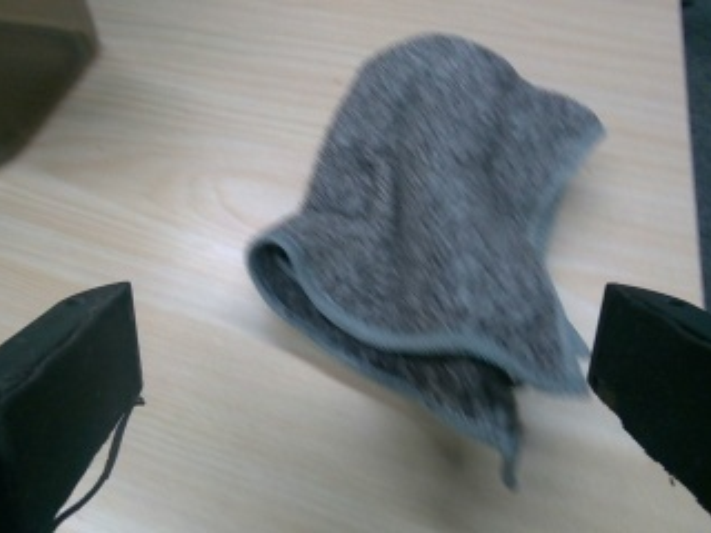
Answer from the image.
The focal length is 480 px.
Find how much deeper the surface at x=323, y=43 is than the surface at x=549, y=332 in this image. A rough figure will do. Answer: 15 cm
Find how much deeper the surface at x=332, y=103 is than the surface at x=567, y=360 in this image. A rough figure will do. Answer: 12 cm
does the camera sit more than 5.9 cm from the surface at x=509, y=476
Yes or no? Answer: yes
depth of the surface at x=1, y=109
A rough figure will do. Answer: 23 cm
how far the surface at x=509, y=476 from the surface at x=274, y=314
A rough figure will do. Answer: 10 cm
